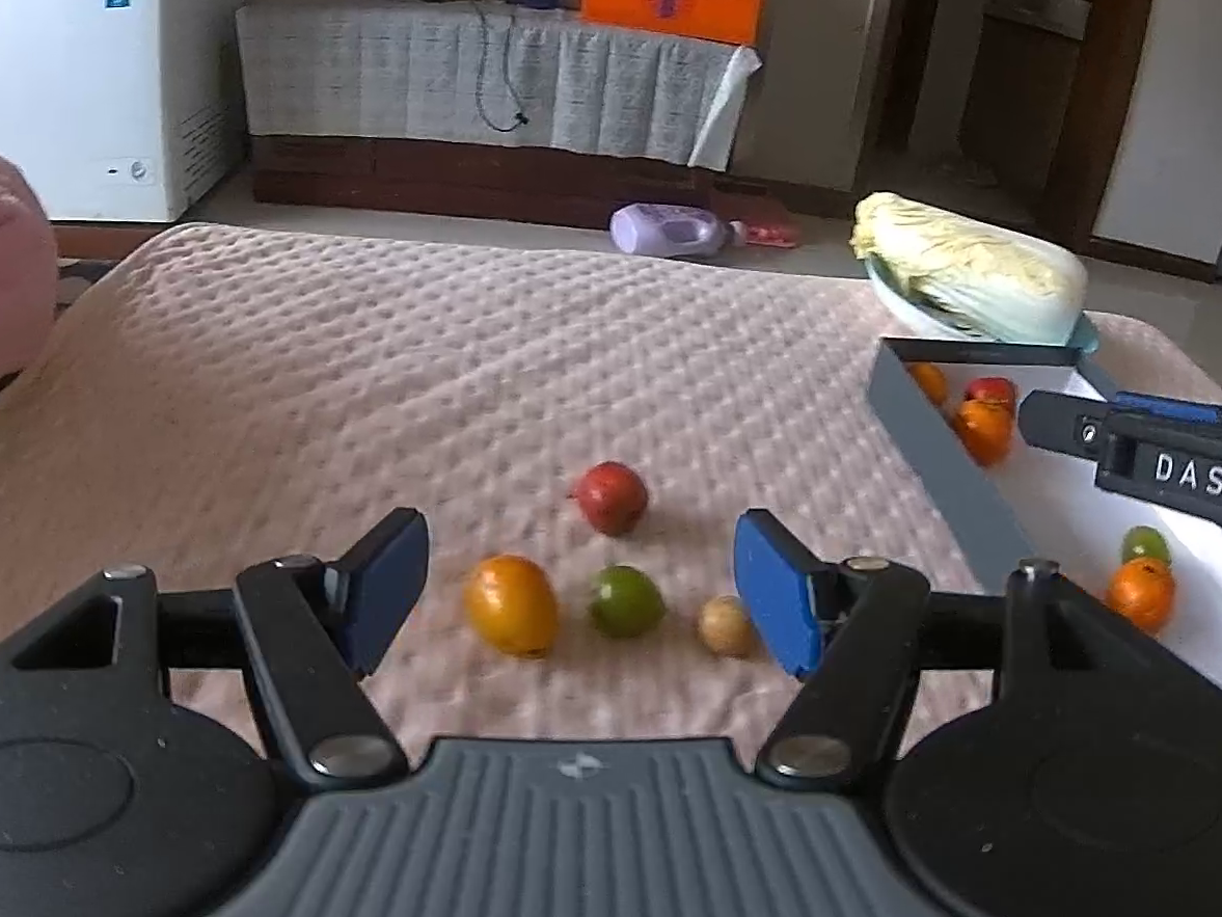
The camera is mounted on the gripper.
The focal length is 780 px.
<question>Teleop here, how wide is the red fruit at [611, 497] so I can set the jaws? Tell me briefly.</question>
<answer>0.033 m or so.</answer>
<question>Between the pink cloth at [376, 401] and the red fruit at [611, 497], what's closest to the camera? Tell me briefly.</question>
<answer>Looks like the red fruit.</answer>
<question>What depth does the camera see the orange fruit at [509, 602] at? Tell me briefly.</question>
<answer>Around 0.265 m.</answer>
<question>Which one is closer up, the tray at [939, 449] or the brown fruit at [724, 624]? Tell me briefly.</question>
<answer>That's the brown fruit.</answer>
